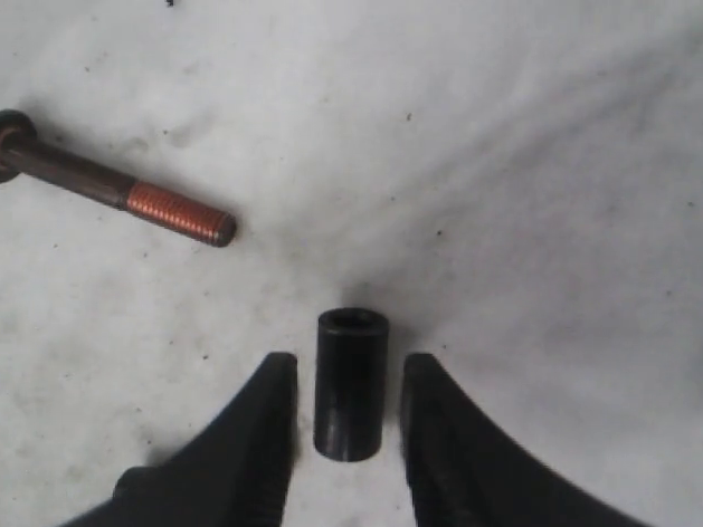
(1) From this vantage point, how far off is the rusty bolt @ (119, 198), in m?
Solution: 0.15
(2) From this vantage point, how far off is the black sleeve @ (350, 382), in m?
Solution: 0.14
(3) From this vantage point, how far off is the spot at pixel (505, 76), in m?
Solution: 0.12
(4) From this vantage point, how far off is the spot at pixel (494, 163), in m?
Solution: 0.13
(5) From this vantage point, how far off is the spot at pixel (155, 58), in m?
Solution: 0.14
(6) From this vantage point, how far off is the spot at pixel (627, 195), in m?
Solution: 0.12
